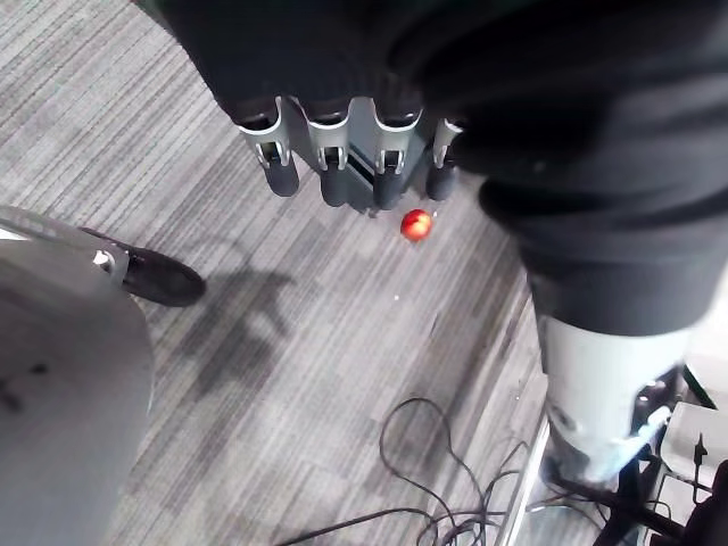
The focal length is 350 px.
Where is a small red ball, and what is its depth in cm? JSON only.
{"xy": [415, 228], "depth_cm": 68.6}
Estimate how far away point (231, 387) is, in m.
0.576
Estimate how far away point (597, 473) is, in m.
0.131
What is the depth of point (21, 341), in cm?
14.2
